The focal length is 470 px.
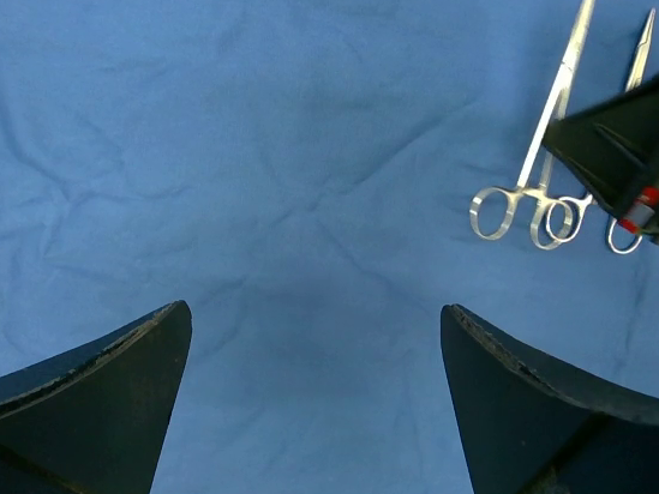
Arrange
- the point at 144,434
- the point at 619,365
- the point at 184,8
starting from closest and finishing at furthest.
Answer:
1. the point at 144,434
2. the point at 184,8
3. the point at 619,365

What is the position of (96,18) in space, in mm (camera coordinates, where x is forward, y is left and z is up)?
(264, 130, 127)

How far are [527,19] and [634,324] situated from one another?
0.23 metres

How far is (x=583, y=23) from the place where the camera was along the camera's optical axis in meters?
0.30

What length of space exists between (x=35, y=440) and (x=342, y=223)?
9.28 inches

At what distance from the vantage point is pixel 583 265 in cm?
32.5

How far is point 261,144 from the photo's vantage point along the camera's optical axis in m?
0.28

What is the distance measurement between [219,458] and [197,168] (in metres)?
0.19

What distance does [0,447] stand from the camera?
65 mm

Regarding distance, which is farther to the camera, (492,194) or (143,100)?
(492,194)

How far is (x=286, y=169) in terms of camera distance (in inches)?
11.35

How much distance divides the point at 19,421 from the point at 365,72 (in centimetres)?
26.5

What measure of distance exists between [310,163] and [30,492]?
9.39 inches

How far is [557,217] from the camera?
318mm

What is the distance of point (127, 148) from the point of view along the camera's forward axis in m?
0.27

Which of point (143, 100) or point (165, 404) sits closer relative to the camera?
point (165, 404)

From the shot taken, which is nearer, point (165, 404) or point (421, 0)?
point (165, 404)

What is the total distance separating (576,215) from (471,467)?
254 mm

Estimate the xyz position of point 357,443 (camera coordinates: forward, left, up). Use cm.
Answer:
(31.5, -1.9, -13.3)

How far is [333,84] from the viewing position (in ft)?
0.94

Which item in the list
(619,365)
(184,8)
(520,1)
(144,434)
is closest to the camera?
(144,434)

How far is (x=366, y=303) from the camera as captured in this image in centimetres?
30.5

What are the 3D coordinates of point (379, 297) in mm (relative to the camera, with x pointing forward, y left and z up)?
(306, -33, -33)
